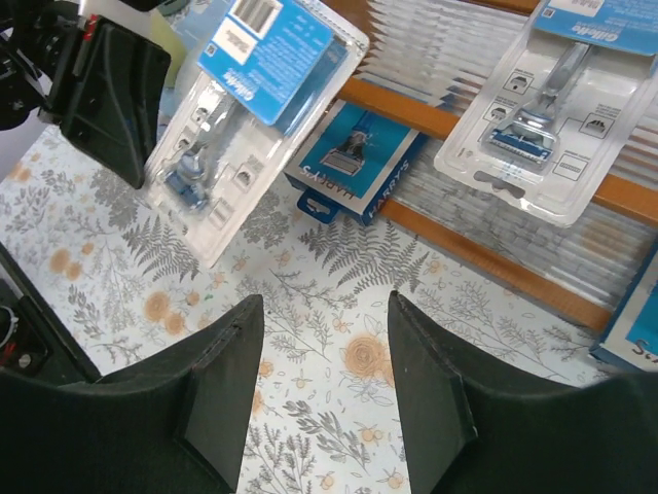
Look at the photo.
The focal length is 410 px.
The z-distance from the camera to the point at [451, 161] is 11.6 inches.
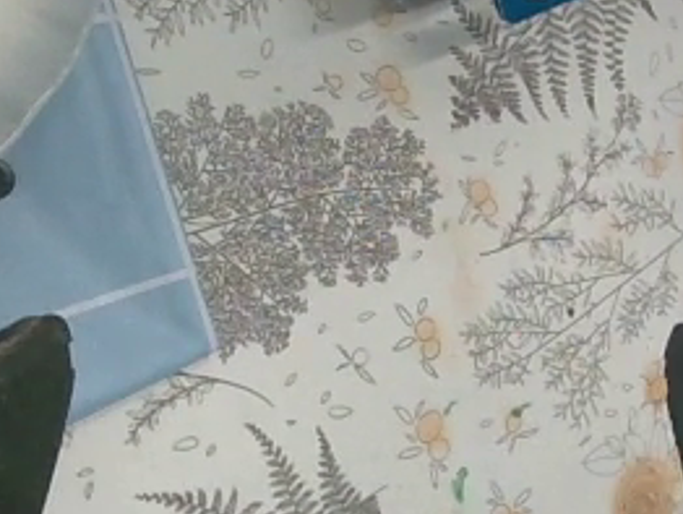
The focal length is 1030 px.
The z-distance from the camera to the point at [254, 356] is 13.7 inches.
